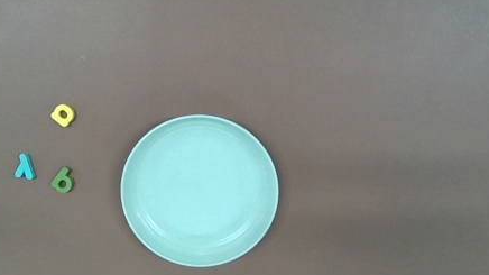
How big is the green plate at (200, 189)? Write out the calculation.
Real size: about 19.8 cm
Opposite edges: (120, 190), (278, 190)
Apparent size = 278 - 120 = 158 px
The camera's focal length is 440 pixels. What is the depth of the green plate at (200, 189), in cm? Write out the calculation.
Depth = focal length * real size / apparent size = 440 * 19.8 / 158 = 55.1 cm
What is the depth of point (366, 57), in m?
0.53
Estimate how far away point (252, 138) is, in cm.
53.1
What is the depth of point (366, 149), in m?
0.55
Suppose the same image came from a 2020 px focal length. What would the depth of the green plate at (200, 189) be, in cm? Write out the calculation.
Depth = focal length * real size / apparent size = 2020 * 19.8 / 158 = 253.1 cm
